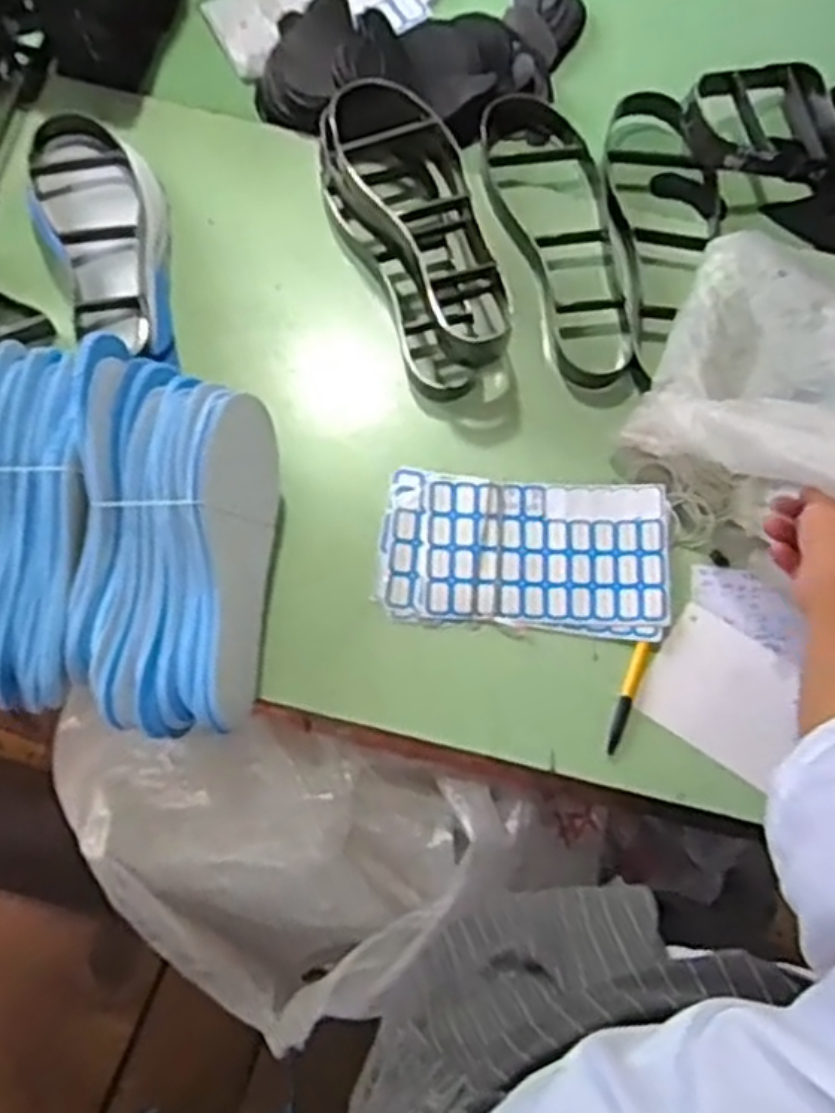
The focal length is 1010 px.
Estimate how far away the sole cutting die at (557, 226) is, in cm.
93.2
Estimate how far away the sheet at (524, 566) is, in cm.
84.9
